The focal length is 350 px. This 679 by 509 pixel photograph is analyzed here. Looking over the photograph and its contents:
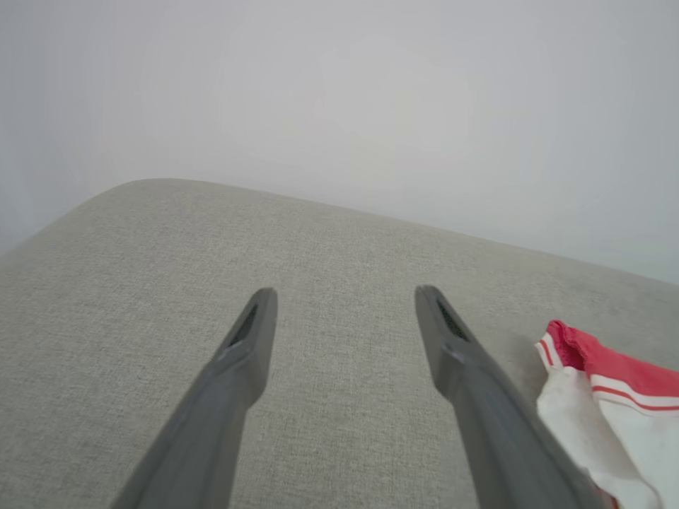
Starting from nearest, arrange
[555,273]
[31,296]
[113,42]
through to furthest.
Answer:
[31,296] < [555,273] < [113,42]

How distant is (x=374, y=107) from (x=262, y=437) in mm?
475

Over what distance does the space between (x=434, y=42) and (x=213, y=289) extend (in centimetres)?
43.8

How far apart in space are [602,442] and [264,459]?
0.716 ft

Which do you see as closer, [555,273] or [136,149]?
[555,273]

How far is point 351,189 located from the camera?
608 mm

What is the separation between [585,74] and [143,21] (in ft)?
2.090

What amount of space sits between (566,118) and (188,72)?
0.582 meters

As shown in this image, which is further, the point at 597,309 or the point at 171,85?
the point at 171,85

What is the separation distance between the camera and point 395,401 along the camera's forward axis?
22.1 centimetres

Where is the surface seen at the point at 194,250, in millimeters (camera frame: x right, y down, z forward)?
(-133, -4, 320)

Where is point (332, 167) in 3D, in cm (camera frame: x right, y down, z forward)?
(-1.1, -15.0, 58.4)

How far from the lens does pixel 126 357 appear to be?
22.1cm

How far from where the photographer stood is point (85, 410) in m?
0.192

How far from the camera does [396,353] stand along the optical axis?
24.9 cm

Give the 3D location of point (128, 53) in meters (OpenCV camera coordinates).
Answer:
(-0.308, -0.294, 0.491)

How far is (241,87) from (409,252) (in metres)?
0.369

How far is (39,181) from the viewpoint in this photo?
62.3 cm

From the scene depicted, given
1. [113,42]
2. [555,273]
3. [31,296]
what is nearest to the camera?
[31,296]

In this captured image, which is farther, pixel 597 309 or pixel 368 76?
pixel 368 76

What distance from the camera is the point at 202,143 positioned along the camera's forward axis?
1.871 ft

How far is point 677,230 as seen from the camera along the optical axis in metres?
0.617

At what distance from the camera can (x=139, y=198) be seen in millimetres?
405
